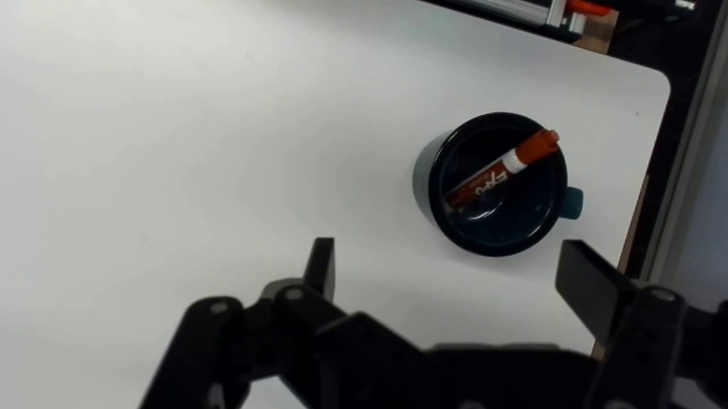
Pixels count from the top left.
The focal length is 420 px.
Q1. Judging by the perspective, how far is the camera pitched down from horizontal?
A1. 83 deg

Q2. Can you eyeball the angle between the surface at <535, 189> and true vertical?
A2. 9 deg

